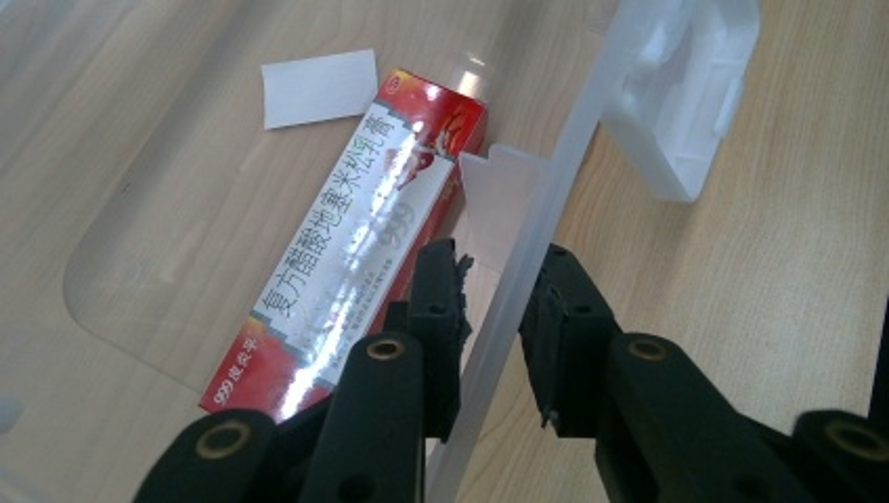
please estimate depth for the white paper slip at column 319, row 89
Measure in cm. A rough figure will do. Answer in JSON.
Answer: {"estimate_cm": 21}
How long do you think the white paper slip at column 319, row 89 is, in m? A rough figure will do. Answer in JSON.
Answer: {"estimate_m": 0.05}
